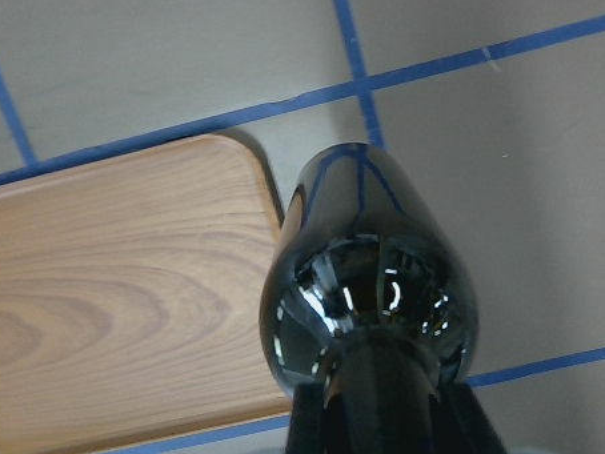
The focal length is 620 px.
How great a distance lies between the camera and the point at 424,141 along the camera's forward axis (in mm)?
424

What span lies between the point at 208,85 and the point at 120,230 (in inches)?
5.03

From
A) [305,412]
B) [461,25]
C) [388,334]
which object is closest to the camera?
[305,412]

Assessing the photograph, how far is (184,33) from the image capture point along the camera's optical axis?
41.6cm

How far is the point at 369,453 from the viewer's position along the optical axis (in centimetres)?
12.9

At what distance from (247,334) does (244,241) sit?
3.00 inches

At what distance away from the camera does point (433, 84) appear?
1.349ft

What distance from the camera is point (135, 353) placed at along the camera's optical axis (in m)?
0.495

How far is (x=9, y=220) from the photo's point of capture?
46.8cm

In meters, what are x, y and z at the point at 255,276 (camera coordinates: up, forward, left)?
(-0.037, 0.465, 0.035)

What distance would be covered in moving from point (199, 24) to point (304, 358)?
296mm

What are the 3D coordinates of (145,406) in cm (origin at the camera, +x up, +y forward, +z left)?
(-14.4, 51.0, 12.5)

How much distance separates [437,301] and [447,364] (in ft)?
0.064

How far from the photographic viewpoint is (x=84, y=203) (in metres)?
0.459

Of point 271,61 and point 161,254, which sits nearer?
point 271,61

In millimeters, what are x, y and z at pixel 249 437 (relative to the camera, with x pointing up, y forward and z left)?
(-171, 512, 42)

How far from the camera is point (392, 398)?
145 millimetres

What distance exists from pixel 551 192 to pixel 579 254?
0.053m

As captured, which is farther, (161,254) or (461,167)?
(161,254)

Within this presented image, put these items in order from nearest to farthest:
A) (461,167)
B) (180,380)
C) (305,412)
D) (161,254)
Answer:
1. (305,412)
2. (461,167)
3. (161,254)
4. (180,380)

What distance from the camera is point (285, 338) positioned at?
0.624ft

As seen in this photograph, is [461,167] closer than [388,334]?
No

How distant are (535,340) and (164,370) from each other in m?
0.288
